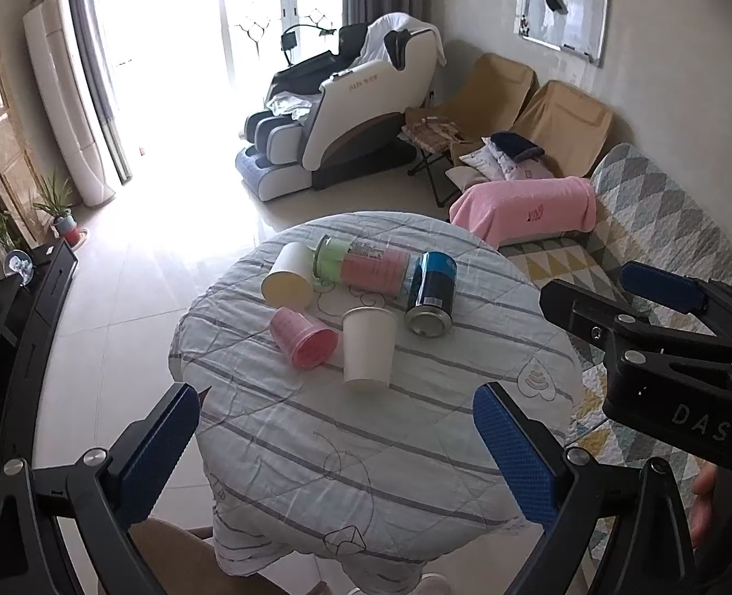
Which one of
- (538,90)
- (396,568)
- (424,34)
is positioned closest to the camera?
(396,568)

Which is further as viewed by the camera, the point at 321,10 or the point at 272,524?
the point at 321,10

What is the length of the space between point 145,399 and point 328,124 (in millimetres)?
1553

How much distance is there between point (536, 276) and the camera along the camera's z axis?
1.004m

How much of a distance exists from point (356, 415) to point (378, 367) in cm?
6.5

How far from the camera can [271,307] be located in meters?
0.472

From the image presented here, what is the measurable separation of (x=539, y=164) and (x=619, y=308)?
1.523m

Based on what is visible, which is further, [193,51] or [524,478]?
[193,51]

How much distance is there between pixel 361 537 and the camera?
0.930 feet

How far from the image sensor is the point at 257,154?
1849 mm

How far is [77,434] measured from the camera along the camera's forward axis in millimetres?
865

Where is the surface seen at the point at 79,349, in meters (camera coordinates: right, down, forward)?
(-1.296, 0.252, 1.110)

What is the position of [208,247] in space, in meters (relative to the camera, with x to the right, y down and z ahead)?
(-0.805, -0.258, 1.586)

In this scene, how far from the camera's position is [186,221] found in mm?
1734

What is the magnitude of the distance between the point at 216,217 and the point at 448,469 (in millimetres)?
1825

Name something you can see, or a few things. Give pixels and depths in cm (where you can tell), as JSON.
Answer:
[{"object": "white paper cup", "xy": [369, 347], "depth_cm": 37.8}, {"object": "pink blanket", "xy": [524, 207], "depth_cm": 99.2}, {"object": "clear canister", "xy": [366, 268]}, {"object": "blue can", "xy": [431, 292], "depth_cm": 43.1}, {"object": "round table", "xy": [396, 465], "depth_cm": 33.8}, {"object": "pink plastic cup", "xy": [302, 339], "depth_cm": 37.1}]

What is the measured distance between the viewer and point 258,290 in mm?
490

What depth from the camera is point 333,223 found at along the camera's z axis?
0.603m
